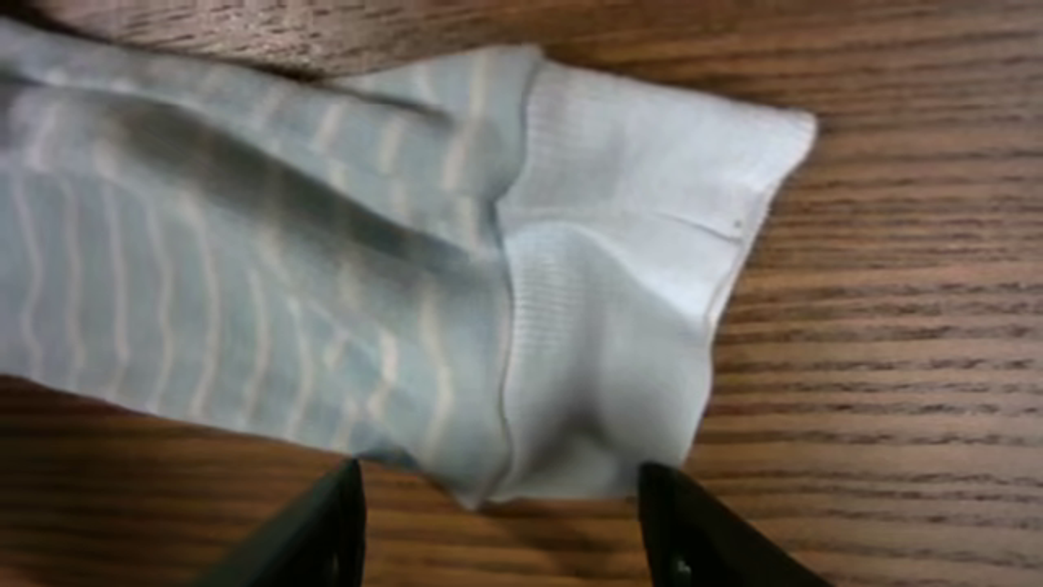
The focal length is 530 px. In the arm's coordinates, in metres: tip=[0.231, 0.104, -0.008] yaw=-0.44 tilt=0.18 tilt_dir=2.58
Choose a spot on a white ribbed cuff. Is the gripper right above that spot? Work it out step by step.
White ribbed cuff: at (628, 326)
Going straight down, the gripper lands at: (517, 477)
Gap right in the image: about 0.017 m
Gap up in the image: about 0.032 m
Image right, in the arm's axes = (cos(yaw), sin(yaw)) = (cos(-0.44), sin(-0.44)) = (0.905, -0.426)
Image up, in the arm's axes = (-sin(yaw), cos(yaw)) = (0.426, 0.905)
Move = gap right * image right + gap up * image up = 0.017 * (0.905, -0.426) + 0.032 * (0.426, 0.905) = (0.029, 0.022) m
New position = tip + move = (0.231, 0.104) + (0.029, 0.022) = (0.260, 0.126) m
Length of the move = sqrt(0.029^2 + 0.022^2) = 0.036 m
Lined up (within 0.02 m)? 0.036 >= 0.02, so no
